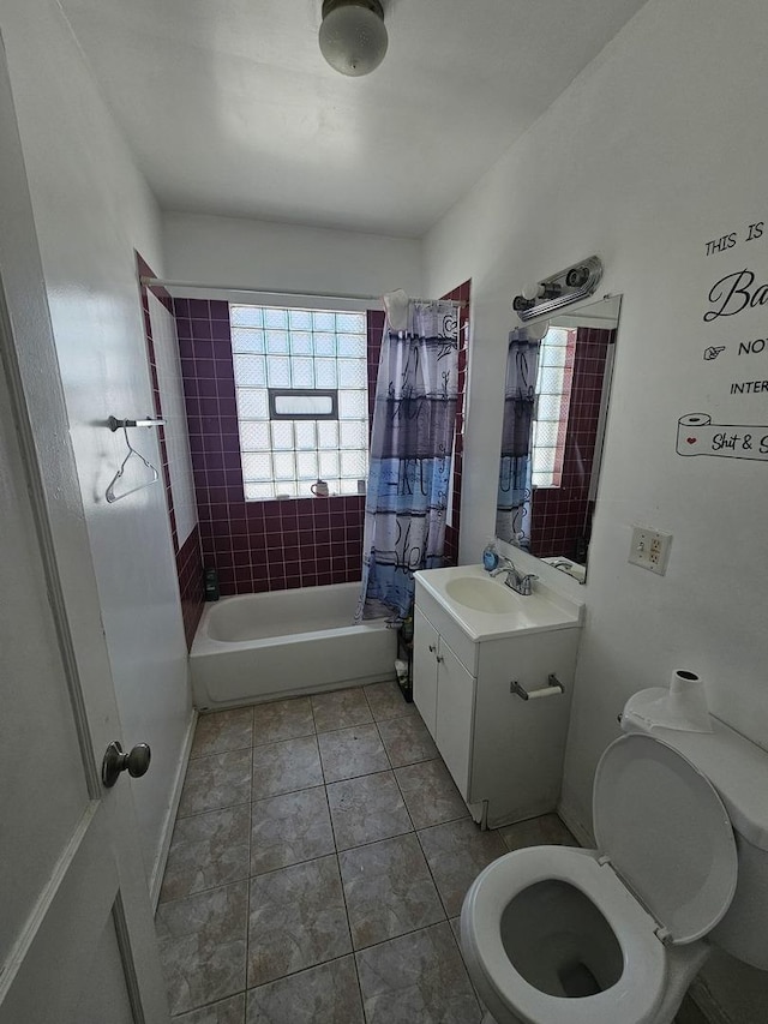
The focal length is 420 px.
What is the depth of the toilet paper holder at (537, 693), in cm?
147.7
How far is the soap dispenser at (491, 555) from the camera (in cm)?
200.6
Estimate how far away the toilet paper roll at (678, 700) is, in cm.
103.5
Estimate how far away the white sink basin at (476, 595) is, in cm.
190.1
